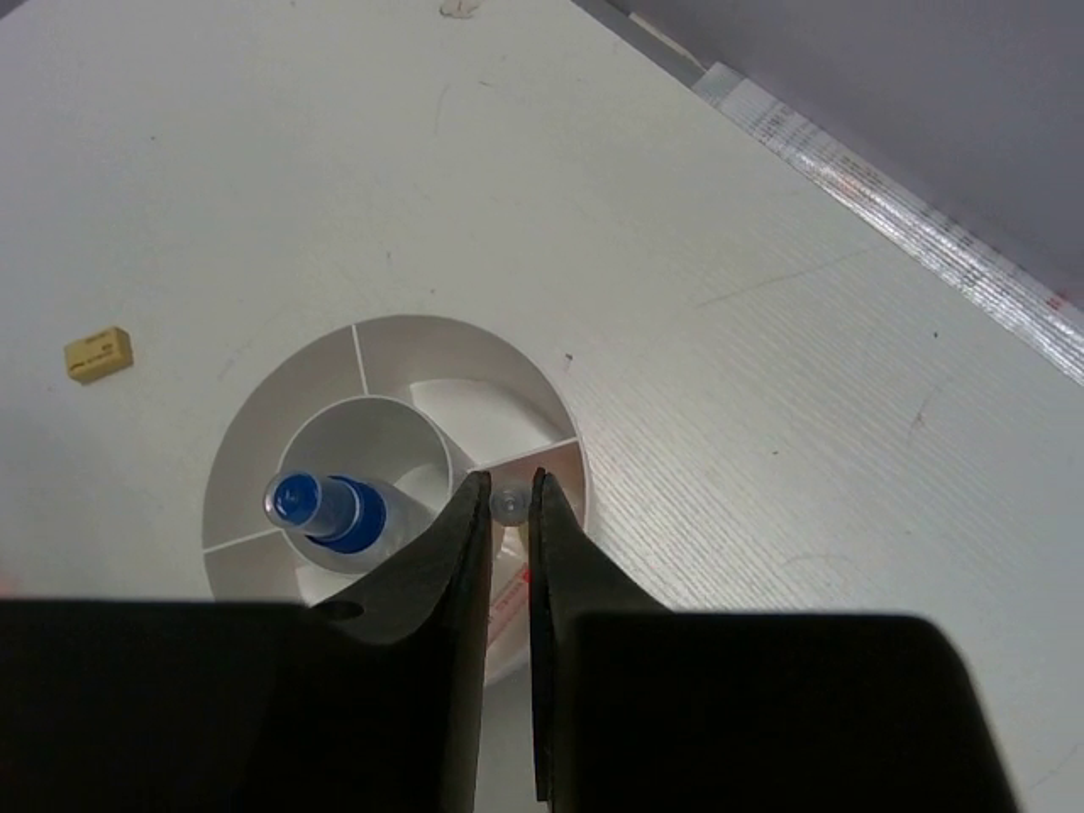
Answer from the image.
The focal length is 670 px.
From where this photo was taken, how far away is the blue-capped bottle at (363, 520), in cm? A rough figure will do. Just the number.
20
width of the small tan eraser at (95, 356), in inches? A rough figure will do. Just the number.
1
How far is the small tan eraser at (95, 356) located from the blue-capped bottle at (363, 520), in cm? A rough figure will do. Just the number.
27
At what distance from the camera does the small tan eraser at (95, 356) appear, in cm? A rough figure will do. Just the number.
38
